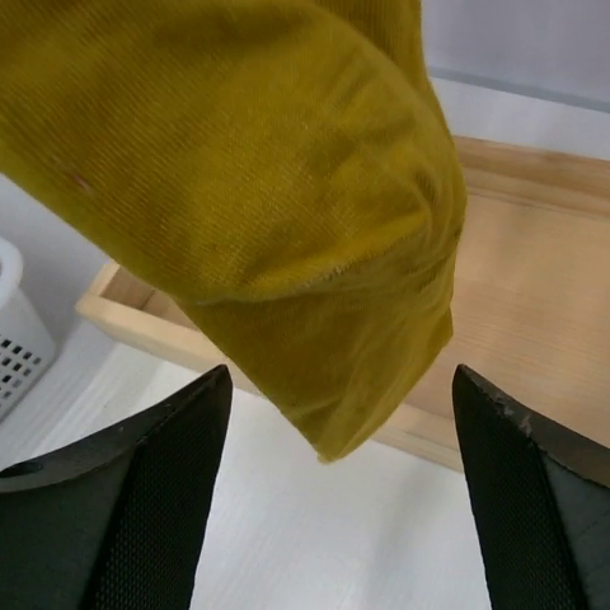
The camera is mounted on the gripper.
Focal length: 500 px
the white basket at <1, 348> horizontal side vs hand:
left
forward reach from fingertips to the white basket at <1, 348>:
11.6 cm
